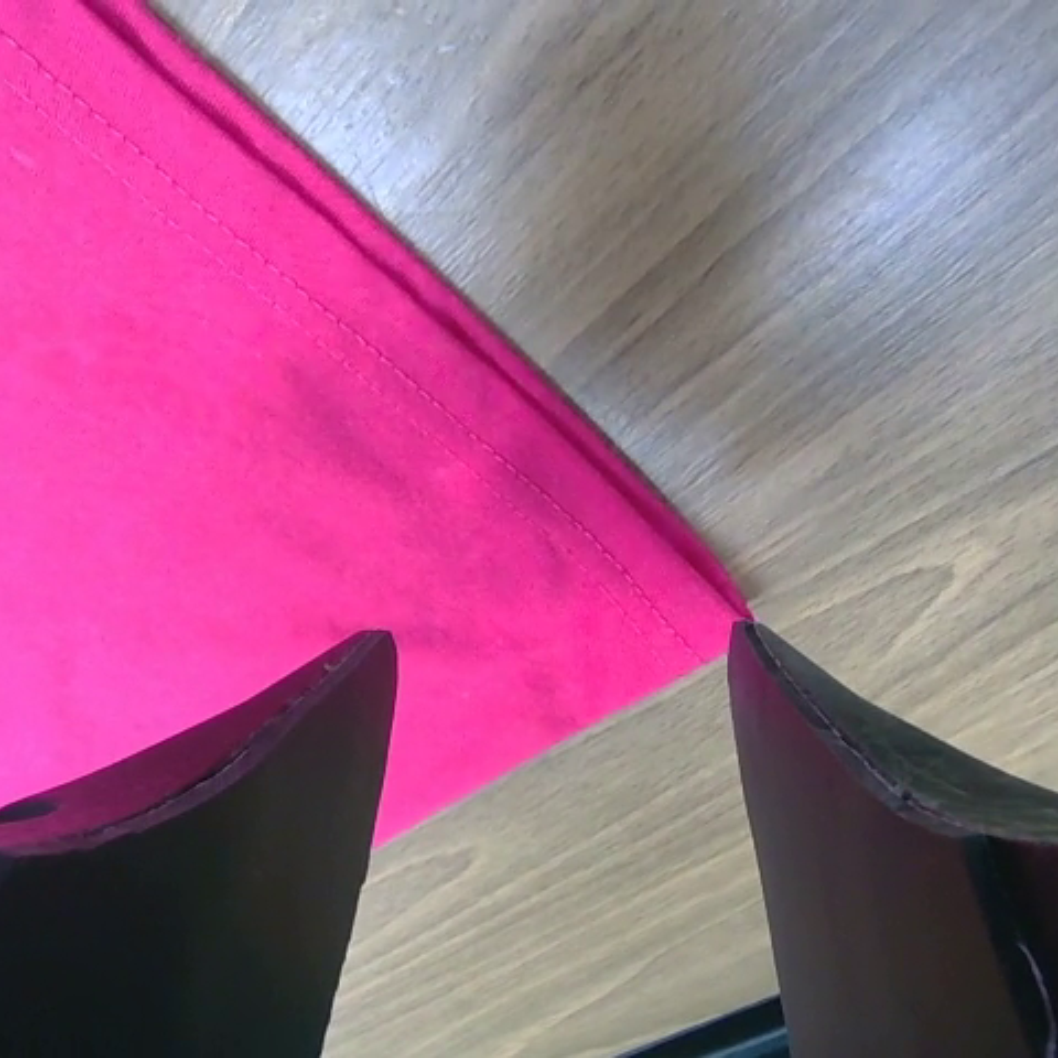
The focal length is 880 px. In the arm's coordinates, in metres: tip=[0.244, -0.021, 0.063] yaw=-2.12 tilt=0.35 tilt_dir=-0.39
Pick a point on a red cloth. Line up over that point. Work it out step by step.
Red cloth: pixel (201, 435)
Where the gripper would land: (575, 538)
Gap right in the image ≈ -0.075 m
Gap up in the image ≈ 0.022 m
Image right, in the arm's axes = (cos(yaw), sin(yaw)) = (cos(-2.12), sin(-2.12)) = (-0.522, -0.853)
Image up, in the arm's axes = (-sin(yaw), cos(yaw)) = (0.853, -0.522)
Move = gap right · image right + gap up · image up = -0.075 · (-0.522, -0.853) + 0.022 · (0.853, -0.522) = (0.058, 0.052) m
Target = tip + move = (0.244, -0.021) + (0.058, 0.052) = (0.302, 0.031) m
Distance to move = √(0.058² + 0.052²) = 0.078 m
Already lined up (within 0.02 m)? 0.078 ≥ 0.02, so no
